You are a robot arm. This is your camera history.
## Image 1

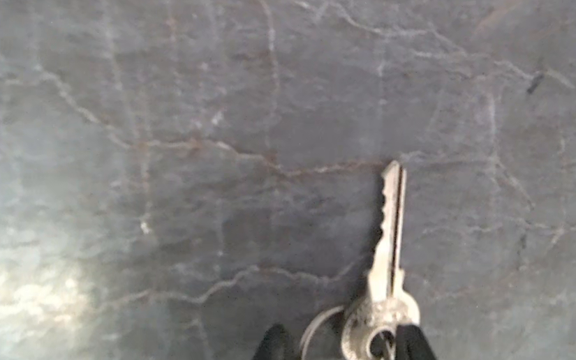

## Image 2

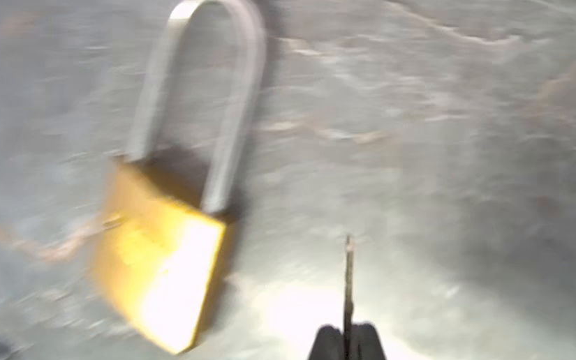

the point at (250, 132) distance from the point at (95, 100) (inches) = 3.5
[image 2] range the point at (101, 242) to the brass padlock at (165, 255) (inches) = 1.4
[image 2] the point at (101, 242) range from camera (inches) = 7.8
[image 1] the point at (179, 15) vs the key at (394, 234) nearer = point at (179, 15)
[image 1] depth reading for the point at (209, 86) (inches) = 3.6
